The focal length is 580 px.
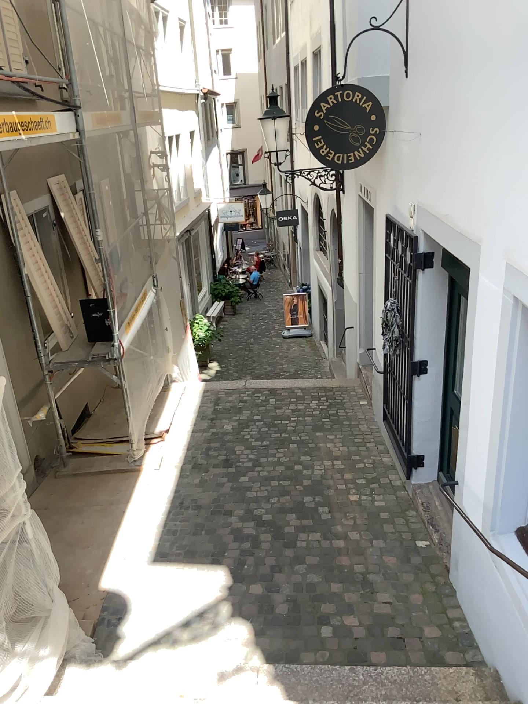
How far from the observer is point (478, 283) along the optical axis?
2908mm

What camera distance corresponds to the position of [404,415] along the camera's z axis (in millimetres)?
4965

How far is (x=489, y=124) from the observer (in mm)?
2590

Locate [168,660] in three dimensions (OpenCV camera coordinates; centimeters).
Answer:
(-54, 171, 323)

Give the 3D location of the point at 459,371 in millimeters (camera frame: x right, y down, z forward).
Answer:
(1475, 162, 4438)

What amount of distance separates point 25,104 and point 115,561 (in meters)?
3.20

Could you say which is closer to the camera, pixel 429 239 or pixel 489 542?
pixel 489 542

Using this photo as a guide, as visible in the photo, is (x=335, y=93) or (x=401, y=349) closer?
(x=335, y=93)

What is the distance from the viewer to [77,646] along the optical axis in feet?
10.9

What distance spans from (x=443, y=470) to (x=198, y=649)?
2445 millimetres

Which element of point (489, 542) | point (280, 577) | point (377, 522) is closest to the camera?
point (489, 542)

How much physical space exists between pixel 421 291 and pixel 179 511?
270 cm

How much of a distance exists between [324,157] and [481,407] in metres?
2.39

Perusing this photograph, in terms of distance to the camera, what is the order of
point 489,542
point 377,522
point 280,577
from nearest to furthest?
point 489,542, point 280,577, point 377,522

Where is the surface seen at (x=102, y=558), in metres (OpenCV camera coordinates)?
(-1.20, 1.53, 4.29)

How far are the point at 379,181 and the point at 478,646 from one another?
3.55 m

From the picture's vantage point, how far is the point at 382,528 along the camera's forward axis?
455cm

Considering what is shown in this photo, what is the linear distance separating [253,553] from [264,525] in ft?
1.23

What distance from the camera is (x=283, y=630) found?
3.48 m

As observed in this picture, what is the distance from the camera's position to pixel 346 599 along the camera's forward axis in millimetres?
3752

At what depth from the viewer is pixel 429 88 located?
351 centimetres

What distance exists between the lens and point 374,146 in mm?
4449

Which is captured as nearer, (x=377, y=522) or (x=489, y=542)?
(x=489, y=542)
